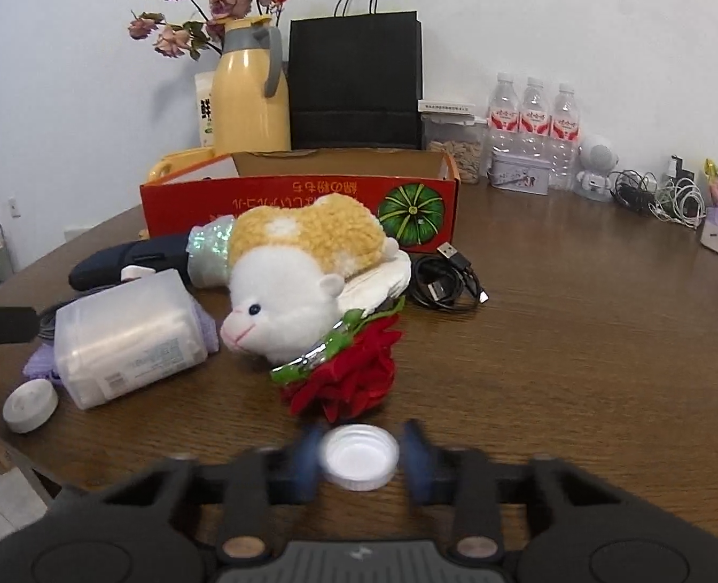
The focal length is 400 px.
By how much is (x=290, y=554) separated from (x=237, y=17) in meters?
0.799

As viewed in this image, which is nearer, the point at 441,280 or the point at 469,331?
the point at 469,331

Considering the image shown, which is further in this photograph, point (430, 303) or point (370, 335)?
point (430, 303)

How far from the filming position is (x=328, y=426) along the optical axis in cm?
17.5

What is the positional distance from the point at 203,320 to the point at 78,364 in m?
0.081

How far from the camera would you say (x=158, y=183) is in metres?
0.406

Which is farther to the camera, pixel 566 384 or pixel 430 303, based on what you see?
pixel 430 303

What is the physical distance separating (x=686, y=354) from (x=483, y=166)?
0.578 meters

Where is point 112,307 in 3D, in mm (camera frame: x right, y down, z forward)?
(-141, 6, 197)

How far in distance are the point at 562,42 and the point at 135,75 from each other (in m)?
1.056

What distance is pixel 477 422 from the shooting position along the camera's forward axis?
177 millimetres

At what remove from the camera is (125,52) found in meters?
0.829

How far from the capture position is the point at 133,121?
92.3 cm

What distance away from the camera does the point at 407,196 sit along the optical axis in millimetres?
341

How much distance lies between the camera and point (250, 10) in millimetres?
608

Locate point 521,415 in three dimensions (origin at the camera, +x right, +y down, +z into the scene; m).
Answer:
(0.081, 0.060, 0.179)

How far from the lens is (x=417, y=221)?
350 mm

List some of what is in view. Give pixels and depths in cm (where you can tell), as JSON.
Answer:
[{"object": "wooden table", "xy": [601, 353], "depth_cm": 22.4}, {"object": "red cardboard box", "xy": [303, 202]}]
